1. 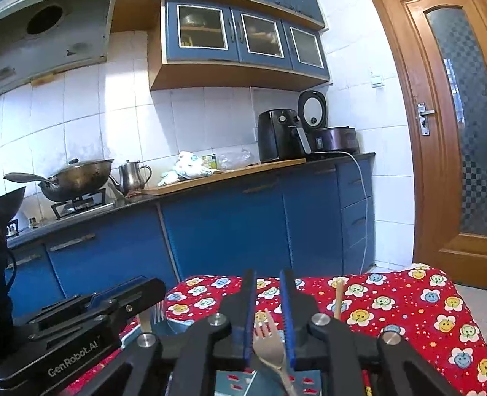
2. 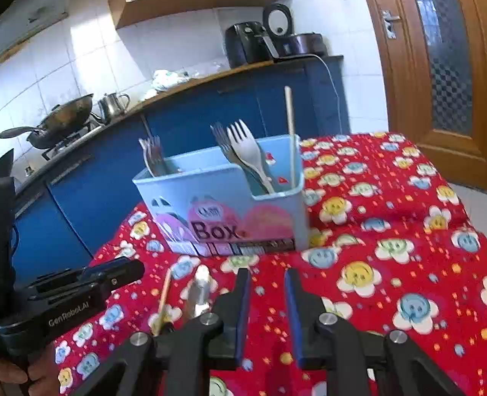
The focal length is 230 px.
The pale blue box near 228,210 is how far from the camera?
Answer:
~9.1 inches.
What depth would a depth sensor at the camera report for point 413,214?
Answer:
~8.9 inches.
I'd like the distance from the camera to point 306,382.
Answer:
~4.6 inches.
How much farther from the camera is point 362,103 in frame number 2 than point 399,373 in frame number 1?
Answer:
48.9 inches.
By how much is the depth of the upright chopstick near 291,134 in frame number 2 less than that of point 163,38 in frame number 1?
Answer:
22.7 inches.
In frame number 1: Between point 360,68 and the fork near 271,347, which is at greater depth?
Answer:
Point 360,68.
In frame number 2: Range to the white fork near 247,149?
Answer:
~9.9 inches.
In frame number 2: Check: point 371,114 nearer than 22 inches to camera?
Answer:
No.
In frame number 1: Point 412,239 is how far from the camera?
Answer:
~44.9 inches.
